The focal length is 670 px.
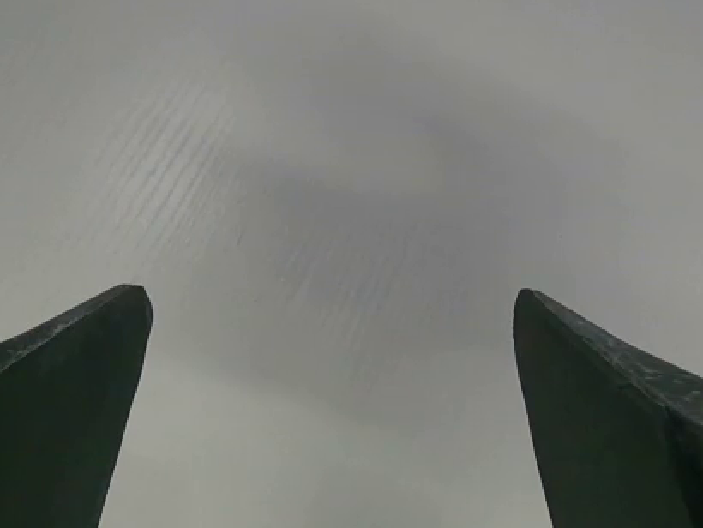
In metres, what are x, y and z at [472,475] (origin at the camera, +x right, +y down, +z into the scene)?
(0.050, 0.087, 0.283)

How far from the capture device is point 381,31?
31.4cm

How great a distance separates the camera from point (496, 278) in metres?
0.303

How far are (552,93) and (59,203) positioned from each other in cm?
23.3

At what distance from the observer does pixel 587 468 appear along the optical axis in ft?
0.342

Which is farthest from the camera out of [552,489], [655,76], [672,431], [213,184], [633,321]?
[655,76]

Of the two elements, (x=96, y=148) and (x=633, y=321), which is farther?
(x=633, y=321)

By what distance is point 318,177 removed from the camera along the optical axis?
29.2 centimetres

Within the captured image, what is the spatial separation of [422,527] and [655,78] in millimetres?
253

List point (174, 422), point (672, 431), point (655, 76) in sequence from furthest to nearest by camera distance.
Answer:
point (655, 76) > point (174, 422) > point (672, 431)

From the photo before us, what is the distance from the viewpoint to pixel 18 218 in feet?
0.853

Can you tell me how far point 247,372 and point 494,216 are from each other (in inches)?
5.16

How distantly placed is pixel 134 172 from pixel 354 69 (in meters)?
0.109

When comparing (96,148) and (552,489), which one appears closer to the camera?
(552,489)

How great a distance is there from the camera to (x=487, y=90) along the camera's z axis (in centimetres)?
32.1

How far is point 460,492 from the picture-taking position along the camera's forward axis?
281 millimetres

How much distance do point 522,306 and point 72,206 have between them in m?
0.194

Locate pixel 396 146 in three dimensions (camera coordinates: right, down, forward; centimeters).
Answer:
(2.1, -5.4, 30.4)

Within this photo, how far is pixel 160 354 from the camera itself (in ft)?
0.865

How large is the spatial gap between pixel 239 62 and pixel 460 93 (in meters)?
0.105

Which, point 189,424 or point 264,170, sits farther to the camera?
point 264,170

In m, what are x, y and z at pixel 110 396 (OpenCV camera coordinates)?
(-0.047, 0.026, 0.132)

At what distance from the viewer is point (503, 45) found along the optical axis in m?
0.328
